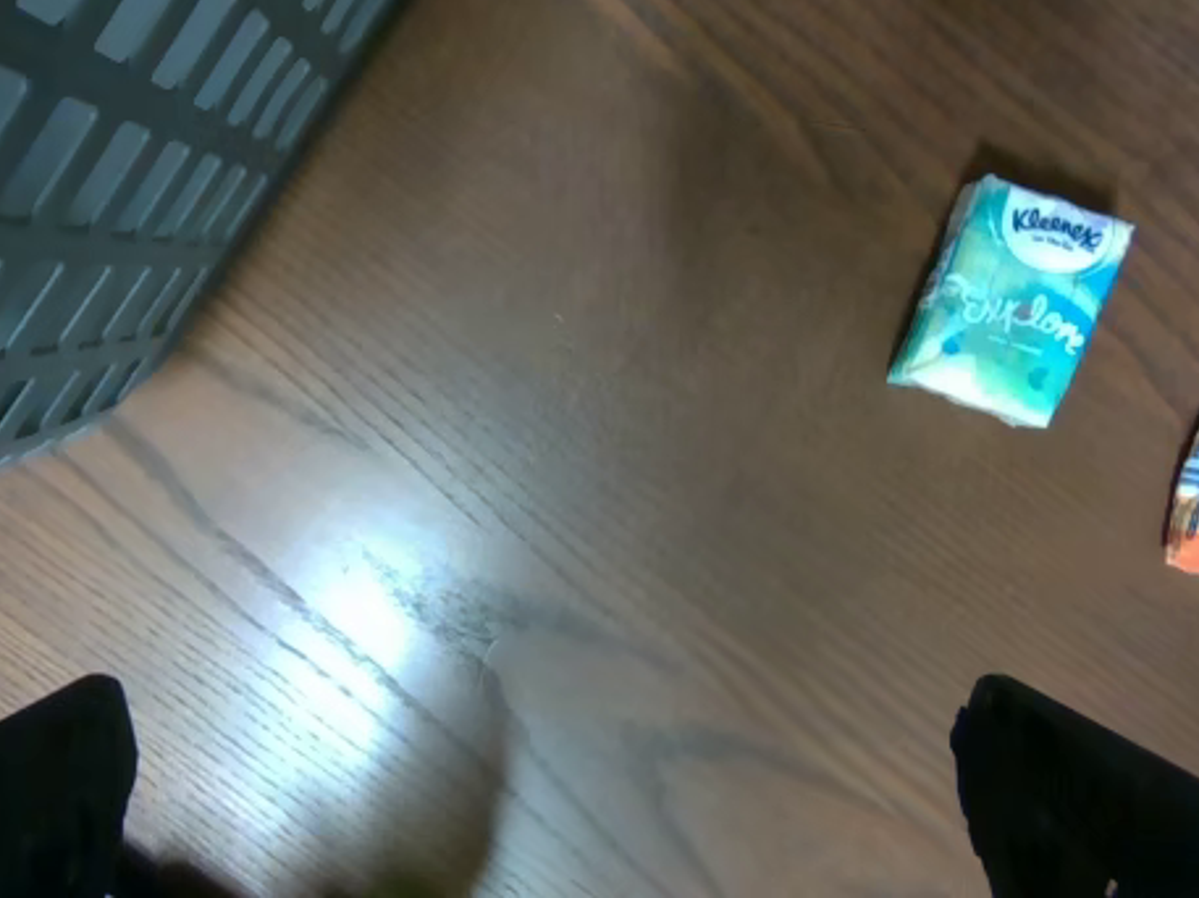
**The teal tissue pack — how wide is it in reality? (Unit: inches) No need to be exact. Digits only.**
2

